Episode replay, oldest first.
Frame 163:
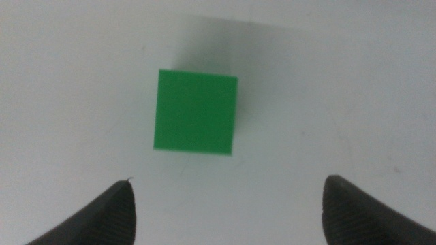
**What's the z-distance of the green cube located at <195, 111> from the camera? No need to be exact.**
19 cm

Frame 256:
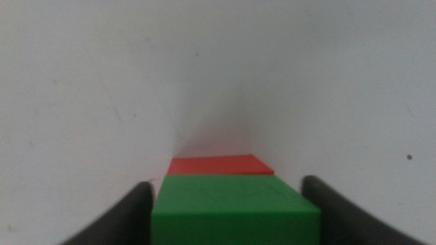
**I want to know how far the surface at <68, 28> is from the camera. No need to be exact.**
18 cm

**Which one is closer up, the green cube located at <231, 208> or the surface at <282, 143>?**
The green cube located at <231, 208>

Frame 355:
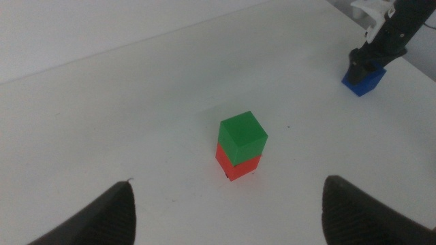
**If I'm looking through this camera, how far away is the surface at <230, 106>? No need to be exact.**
58 cm

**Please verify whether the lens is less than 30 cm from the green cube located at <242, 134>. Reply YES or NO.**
NO

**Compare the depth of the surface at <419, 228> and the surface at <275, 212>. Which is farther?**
The surface at <275, 212>

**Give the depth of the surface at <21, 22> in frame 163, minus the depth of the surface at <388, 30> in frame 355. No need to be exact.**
-28 cm

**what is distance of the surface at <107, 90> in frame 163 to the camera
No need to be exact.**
23 cm

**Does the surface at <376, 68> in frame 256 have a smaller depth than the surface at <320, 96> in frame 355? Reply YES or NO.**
YES

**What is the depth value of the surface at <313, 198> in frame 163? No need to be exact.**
25 cm

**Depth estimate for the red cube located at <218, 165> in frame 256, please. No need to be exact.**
17 cm

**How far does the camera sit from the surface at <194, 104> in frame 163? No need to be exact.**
19 cm

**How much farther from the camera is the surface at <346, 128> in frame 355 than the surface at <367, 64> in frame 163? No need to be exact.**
32 cm

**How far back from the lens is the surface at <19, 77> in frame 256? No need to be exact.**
17 cm

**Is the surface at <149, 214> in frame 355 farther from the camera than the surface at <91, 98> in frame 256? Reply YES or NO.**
YES

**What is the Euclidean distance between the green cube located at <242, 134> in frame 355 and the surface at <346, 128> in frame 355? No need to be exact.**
25 cm

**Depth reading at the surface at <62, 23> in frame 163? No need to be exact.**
23 cm

